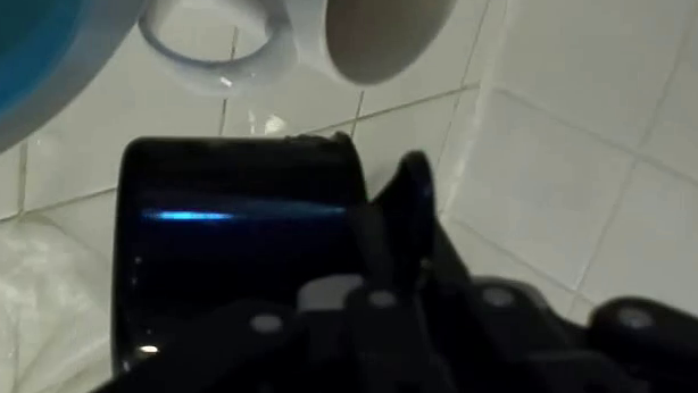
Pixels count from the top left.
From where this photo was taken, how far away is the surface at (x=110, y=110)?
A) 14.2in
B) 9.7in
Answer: A
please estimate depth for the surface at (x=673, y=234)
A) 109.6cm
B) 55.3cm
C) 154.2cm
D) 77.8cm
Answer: B
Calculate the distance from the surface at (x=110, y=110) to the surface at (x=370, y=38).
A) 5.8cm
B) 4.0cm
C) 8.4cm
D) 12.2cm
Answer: D
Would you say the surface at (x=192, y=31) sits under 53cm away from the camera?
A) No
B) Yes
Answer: B
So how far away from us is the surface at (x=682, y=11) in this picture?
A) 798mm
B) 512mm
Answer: B
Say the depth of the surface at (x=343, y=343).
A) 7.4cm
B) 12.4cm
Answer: B
